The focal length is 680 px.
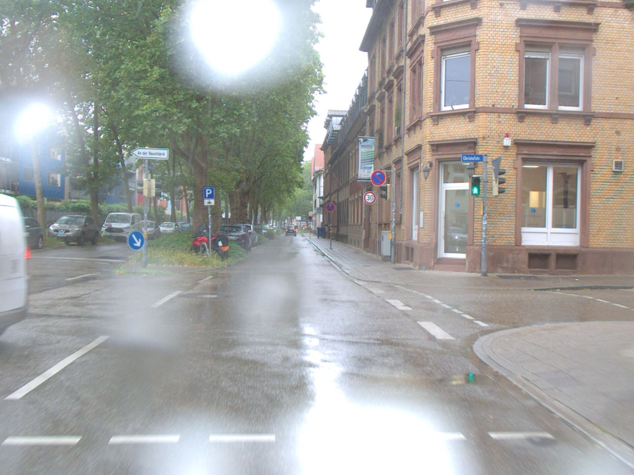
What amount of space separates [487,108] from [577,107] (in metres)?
3.05

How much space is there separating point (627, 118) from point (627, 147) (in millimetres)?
903

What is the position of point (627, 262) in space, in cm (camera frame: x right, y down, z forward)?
(977, 75, 2136)

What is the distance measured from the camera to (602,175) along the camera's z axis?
21331mm

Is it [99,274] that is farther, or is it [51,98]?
[51,98]

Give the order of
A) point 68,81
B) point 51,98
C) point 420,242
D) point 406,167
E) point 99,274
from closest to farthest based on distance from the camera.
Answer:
1. point 99,274
2. point 420,242
3. point 406,167
4. point 51,98
5. point 68,81

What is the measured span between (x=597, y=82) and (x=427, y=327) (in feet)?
47.8

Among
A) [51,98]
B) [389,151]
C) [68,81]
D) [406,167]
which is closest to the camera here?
[406,167]

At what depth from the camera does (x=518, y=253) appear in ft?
68.9

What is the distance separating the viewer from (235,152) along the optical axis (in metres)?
52.4

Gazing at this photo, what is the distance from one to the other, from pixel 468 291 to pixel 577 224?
6.97m

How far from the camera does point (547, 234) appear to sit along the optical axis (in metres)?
21.4

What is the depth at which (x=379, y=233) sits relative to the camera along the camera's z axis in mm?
31980

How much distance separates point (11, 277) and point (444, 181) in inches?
843

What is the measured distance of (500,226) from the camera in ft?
68.9

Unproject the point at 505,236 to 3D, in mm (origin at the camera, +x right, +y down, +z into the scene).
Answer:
(5845, -42, 21018)

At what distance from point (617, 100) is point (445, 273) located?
7552mm

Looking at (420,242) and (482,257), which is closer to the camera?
(482,257)

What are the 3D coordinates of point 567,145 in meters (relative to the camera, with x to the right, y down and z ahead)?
(7.65, -2.69, 20.66)

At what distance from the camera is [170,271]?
22437 mm

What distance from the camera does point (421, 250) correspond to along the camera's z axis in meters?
22.3

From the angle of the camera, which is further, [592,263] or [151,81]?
[151,81]

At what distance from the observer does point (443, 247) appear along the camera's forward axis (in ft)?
72.8
